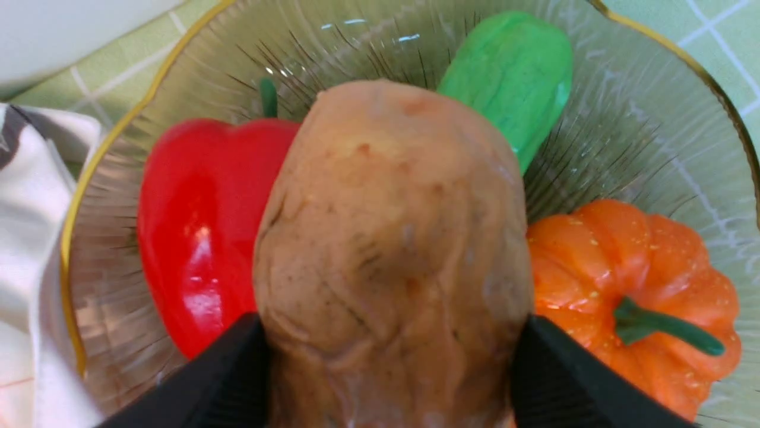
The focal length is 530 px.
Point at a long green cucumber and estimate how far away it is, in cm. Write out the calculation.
Location: (510, 78)
Edge pixels: (459, 50), (561, 113)
Apparent span = √((561 - 459)² + (113 - 50)²) = 120 px
Physical span ≈ 4.3 cm
Depth = focal length × physical span / apparent span = 530 × 4.3 / 120 = 19.0 cm
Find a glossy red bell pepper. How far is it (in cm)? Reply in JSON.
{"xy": [196, 238], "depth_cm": 15.6}
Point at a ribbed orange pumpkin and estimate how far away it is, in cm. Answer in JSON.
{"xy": [629, 279], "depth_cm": 17.1}
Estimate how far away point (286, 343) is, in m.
0.099
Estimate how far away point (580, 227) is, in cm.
17.6
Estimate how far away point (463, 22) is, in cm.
22.9
